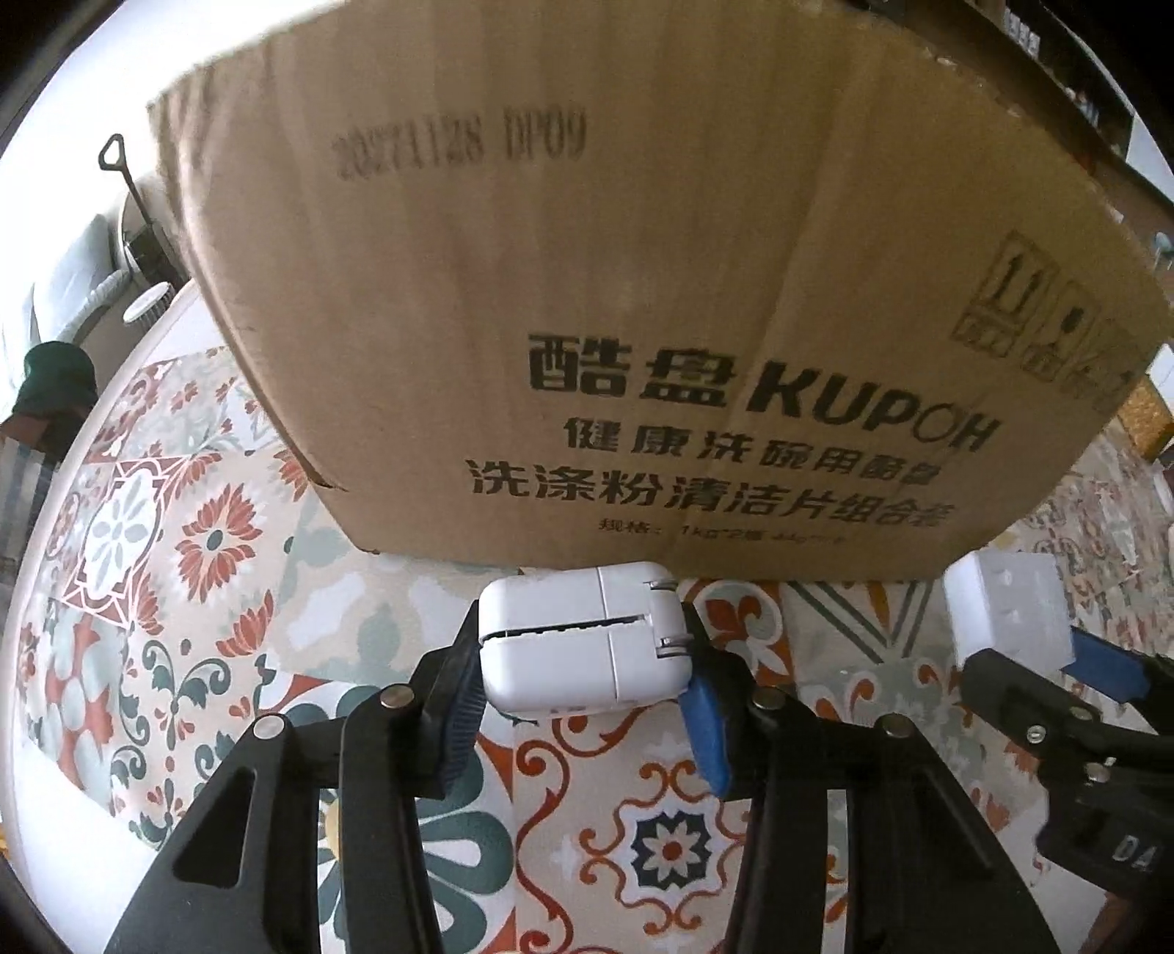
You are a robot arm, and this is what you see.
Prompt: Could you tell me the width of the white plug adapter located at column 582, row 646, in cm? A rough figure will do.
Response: 4 cm

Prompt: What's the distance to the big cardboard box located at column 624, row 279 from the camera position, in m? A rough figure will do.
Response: 0.06 m

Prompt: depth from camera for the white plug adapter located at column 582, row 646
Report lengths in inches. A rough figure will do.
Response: 3 in

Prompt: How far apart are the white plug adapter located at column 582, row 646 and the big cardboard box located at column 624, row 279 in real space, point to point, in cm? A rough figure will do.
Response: 7 cm

